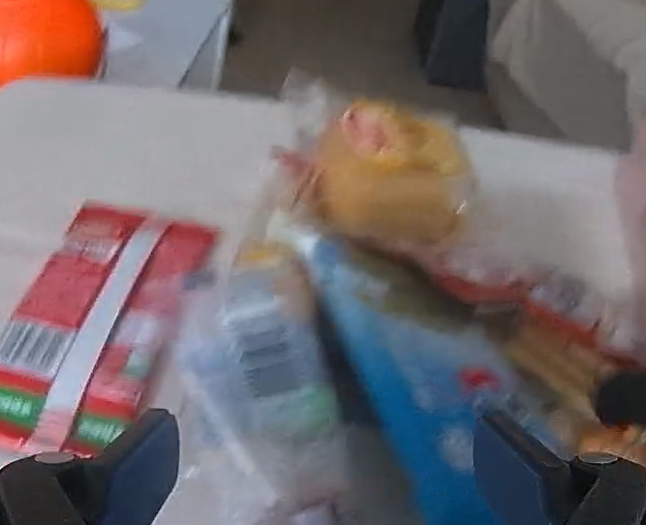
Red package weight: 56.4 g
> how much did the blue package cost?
I can't tell the price from the photo.
> For this image, determine the depth of pixel column 305, row 117. Give it in mm.
303 mm
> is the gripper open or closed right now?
The gripper is open, with its two fingers apart.
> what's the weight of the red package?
56.4 g
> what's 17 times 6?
102
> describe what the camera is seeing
A blurry view of several packaged items on a white table, including a red package, a blue package and a round golden-brown item in clear plastic, with two dark gripper fingers at the bottom.
> Now find how far the bread bun located at column 393, row 171 is from pixel column 405, row 41. Give it in mm.
2136 mm
> Quick one: depth of pixel column 405, row 41? Give it in mm.
2285 mm
> How much distance separates the camera from the bread bun located at column 393, row 171? Give it in mm.
277 mm
